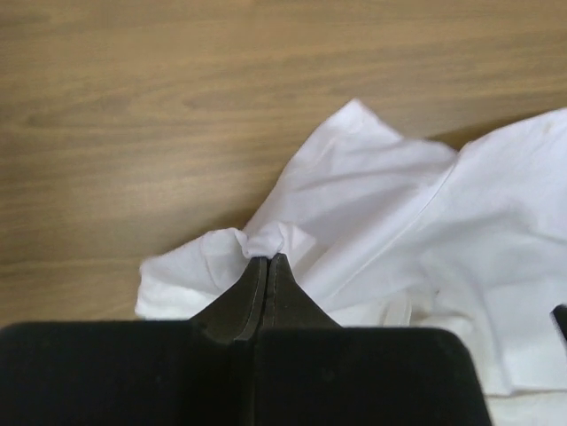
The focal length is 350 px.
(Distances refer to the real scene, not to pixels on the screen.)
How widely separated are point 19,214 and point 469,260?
37.0cm

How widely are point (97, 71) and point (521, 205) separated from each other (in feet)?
1.170

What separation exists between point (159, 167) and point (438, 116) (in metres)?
0.232

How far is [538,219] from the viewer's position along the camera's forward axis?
293 millimetres

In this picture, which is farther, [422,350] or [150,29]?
[150,29]

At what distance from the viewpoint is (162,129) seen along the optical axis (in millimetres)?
269

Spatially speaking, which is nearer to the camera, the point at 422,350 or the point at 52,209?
the point at 422,350

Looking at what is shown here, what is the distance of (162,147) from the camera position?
0.271 meters

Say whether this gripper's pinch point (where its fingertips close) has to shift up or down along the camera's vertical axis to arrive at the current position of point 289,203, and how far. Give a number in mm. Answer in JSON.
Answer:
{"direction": "up", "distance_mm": 29}

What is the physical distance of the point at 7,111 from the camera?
0.258m

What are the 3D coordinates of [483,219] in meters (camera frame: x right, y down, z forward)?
(0.166, 0.002, 0.289)

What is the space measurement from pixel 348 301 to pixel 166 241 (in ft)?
0.510

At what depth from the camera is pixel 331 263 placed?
26.1cm

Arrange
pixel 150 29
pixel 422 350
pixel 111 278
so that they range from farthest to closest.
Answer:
pixel 111 278 → pixel 150 29 → pixel 422 350

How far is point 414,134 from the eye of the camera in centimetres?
28.6

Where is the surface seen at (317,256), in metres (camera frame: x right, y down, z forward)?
(0.025, 0.030, 0.271)

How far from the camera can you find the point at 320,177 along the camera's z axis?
277 millimetres

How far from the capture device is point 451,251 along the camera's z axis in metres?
0.293

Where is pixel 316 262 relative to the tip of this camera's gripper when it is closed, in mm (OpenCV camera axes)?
(30, 15, 116)

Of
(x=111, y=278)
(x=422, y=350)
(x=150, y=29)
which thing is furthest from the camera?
(x=111, y=278)

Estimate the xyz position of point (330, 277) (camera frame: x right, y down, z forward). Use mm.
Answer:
(33, 45, 260)

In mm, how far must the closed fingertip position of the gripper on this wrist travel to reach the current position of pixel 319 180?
140

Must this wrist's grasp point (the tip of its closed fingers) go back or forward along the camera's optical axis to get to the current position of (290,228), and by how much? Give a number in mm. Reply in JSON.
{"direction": "forward", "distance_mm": 119}

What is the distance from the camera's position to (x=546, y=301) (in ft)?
1.022

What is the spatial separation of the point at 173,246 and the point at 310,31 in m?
0.202

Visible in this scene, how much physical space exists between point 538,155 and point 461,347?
32.0 cm

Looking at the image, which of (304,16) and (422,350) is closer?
(422,350)
